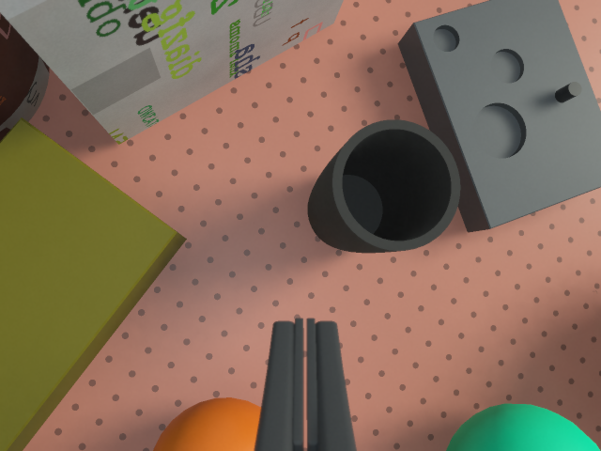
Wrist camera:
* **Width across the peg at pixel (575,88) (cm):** 0.7
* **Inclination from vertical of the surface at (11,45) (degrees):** 4
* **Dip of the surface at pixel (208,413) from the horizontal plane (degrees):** 70
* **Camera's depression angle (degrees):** 81
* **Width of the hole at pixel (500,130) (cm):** 2.6
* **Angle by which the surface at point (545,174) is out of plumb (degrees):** 90
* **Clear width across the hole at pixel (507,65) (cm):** 1.6
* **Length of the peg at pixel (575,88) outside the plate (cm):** 1.0
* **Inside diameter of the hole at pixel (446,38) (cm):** 1.3
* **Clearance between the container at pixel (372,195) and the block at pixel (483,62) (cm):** 3.3
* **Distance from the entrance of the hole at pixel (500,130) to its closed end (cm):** 0.4
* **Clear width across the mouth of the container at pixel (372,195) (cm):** 3.8
